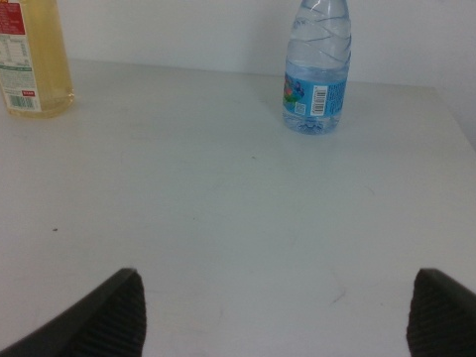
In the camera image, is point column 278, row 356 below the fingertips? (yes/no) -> Yes.
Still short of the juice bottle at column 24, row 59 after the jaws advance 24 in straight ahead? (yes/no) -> No.
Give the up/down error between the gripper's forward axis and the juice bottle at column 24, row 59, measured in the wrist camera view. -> Up: 1.2 in.
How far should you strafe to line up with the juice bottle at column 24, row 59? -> Left: 9.2 in.
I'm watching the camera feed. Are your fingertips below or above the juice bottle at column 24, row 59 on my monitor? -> Below.
